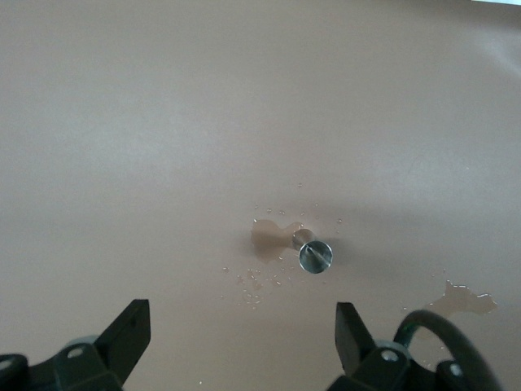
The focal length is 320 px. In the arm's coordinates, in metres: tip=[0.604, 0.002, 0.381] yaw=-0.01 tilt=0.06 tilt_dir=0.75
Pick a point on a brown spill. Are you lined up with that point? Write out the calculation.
Brown spill: at (270, 239)
Where the gripper would land: (247, 224)
Offset right in the picture ~ 0.040 m
Offset up in the picture ~ -0.028 m
Picture right, in the arm's axes = (cos(yaw), sin(yaw)) = (cos(-0.01), sin(-0.01)) = (1.000, -0.010)
Picture up, in the arm's axes = (-sin(yaw), cos(yaw)) = (0.010, 1.000)
Move = offset right * picture right + offset up * picture up = 0.040 * (1.000, -0.010) + (-0.028) * (0.010, 1.000) = (0.040, -0.028) m
Goal = tip + move = (0.604, 0.002) + (0.040, -0.028) = (0.644, -0.026) m
Length of the move = sqrt(0.040**2 + (-0.028)**2) = 0.049 m
Lined up (within 0.02 m)? 0.049 >= 0.02, so no
